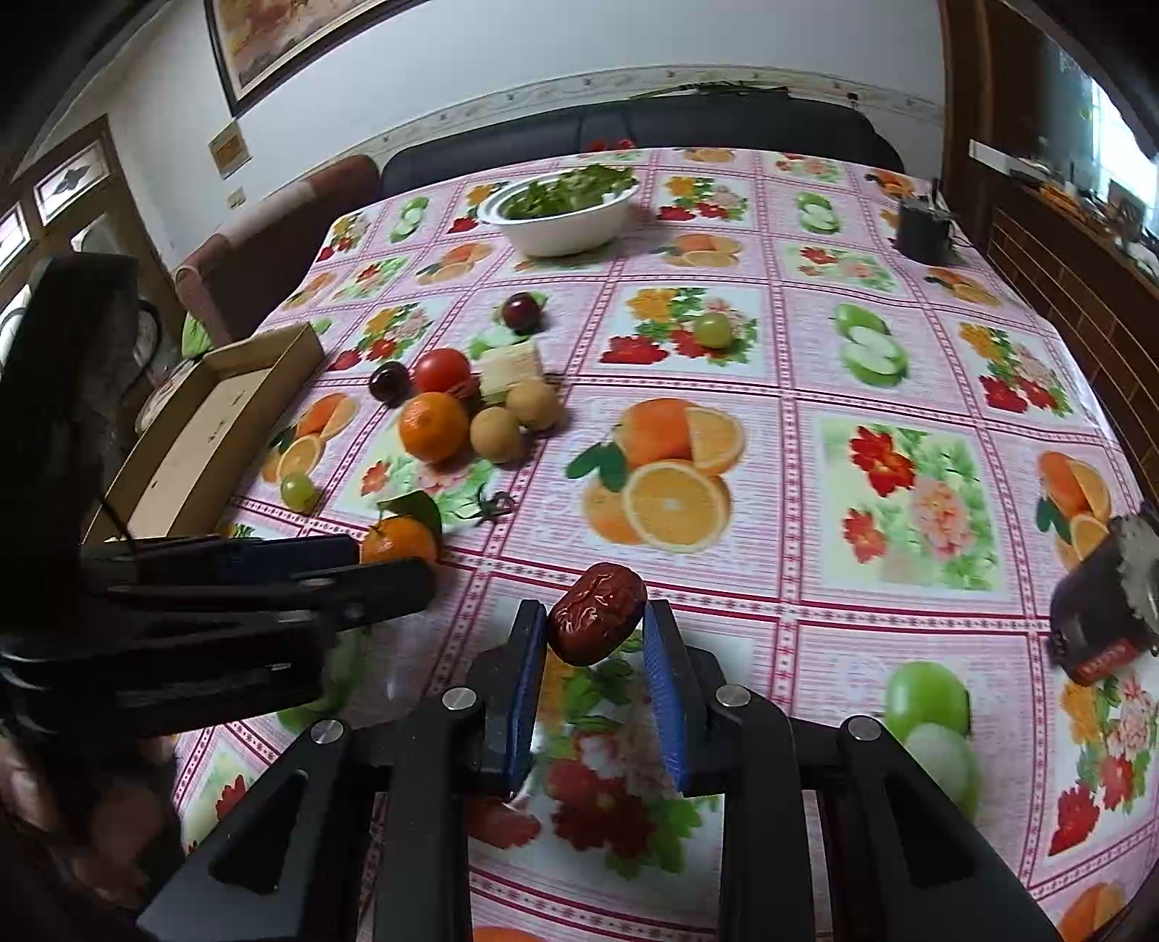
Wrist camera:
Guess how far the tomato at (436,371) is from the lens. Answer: Maybe 23.8cm.
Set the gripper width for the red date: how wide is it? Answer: About 2.0cm, judging by the image.
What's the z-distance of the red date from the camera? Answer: About 11.2cm.
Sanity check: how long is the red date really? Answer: It's about 3.1cm long.
